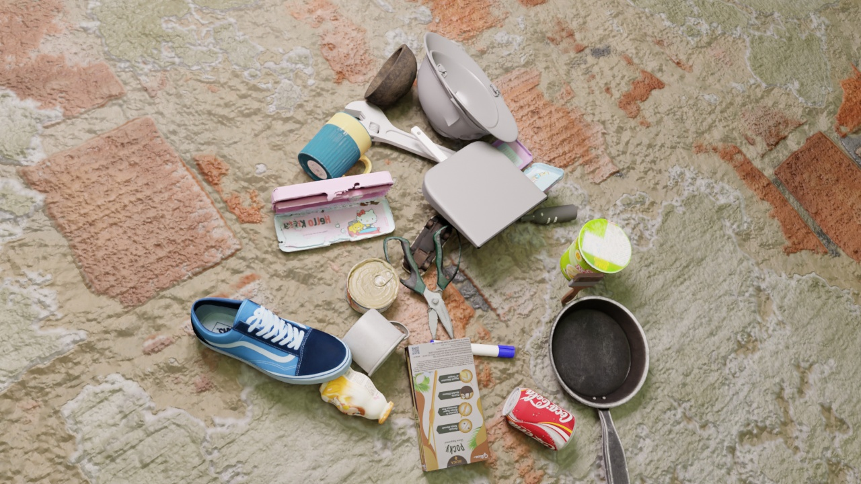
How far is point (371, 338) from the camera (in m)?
0.93
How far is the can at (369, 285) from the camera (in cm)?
100.4
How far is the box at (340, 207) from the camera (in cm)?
102.1
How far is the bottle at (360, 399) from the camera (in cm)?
92.4
